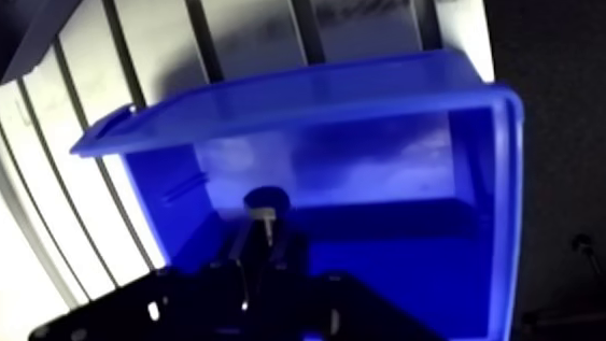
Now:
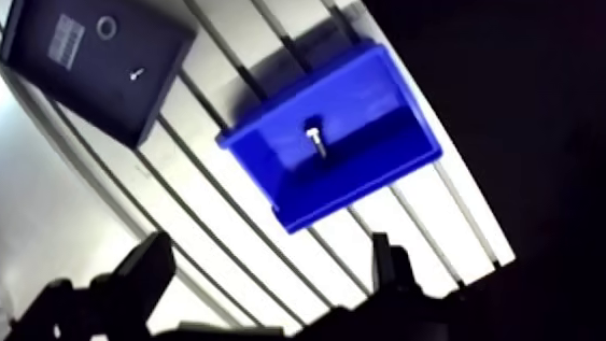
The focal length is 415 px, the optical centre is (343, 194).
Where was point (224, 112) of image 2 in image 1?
[146, 75]
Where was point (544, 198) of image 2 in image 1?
[526, 282]
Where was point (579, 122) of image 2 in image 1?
[599, 223]
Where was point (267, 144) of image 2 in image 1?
[196, 158]
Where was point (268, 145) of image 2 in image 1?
[197, 161]
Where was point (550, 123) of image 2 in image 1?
[570, 211]
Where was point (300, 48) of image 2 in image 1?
[317, 12]
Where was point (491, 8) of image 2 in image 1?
[568, 65]
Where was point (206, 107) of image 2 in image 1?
[121, 54]
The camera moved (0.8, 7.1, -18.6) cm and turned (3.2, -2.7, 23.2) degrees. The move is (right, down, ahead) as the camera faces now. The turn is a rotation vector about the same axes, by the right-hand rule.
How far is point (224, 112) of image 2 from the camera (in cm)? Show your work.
In image 1: (146, 75)
Lens distortion: too large to triangulate
Depth ≈ 38.1 cm
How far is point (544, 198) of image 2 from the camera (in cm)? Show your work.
In image 1: (526, 282)
Lens distortion: too large to triangulate
Depth ≈ 141.2 cm
